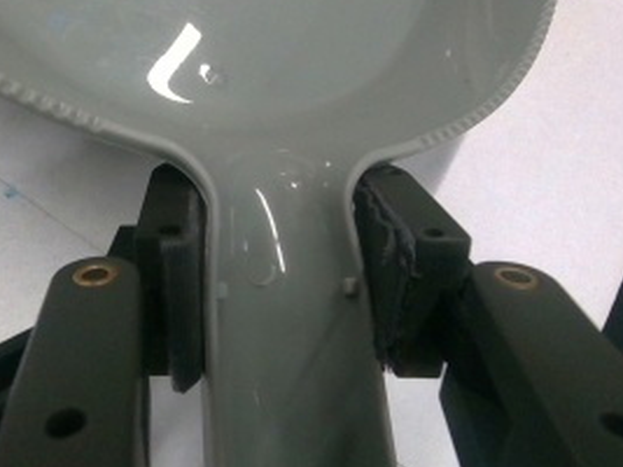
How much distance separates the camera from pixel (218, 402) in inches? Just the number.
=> 3.2
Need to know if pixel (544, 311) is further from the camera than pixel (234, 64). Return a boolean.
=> False
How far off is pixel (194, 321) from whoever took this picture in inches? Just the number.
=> 3.2
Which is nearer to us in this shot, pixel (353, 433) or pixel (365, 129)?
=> pixel (353, 433)
